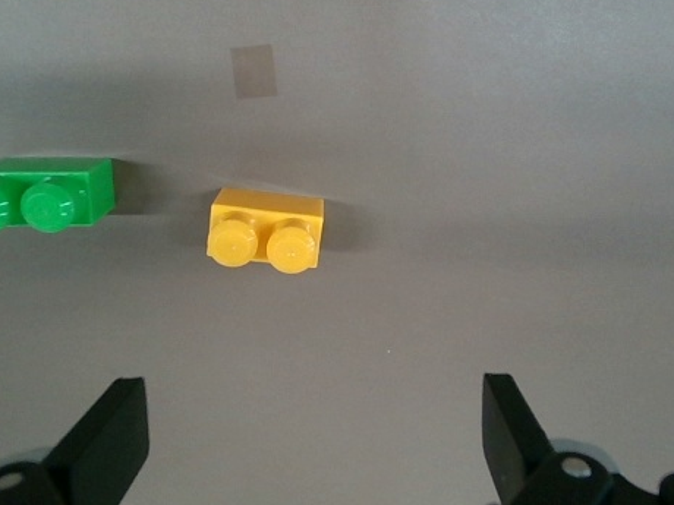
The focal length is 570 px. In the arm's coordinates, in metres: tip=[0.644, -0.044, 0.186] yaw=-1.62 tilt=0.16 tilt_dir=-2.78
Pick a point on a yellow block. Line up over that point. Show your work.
Yellow block: pixel (265, 227)
Going straight down, the gripper lands at: (316, 218)
Offset right in the image ≈ -0.028 m
Offset up in the image ≈ -0.004 m
Image right, in the arm's axes = (cos(yaw), sin(yaw)) = (cos(-1.62), sin(-1.62)) = (-0.049, -0.999)
Image up, in the arm's axes = (-sin(yaw), cos(yaw)) = (0.999, -0.049)
Move = offset right × image right + offset up × image up = -0.028 × (-0.049, -0.999) + (-0.004) × (0.999, -0.049) = (-0.003, 0.028) m
Target = tip + move = (0.644, -0.044) + (-0.003, 0.028) = (0.641, -0.016) m
Length of the move = √((-0.003)² + 0.028²) = 0.028 m
Already lined up (within 0.02 m)? 0.028 ≥ 0.02, so no
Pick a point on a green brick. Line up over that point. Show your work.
Green brick: pixel (50, 195)
Going straight down, the gripper lands at: (316, 218)
Offset right in the image ≈ -0.133 m
Offset up in the image ≈ 0.023 m
Image right, in the arm's axes = (cos(yaw), sin(yaw)) = (cos(-1.62), sin(-1.62)) = (-0.049, -0.999)
Image up, in the arm's axes = (-sin(yaw), cos(yaw)) = (0.999, -0.049)
Move = offset right × image right + offset up × image up = -0.133 × (-0.049, -0.999) + 0.023 × (0.999, -0.049) = (0.029, 0.132) m
Target = tip + move = (0.644, -0.044) + (0.029, 0.132) = (0.673, 0.088) m
Length of the move = √(0.029² + 0.132²) = 0.135 m
Already lined up (within 0.02 m)? 0.135 ≥ 0.02, so no
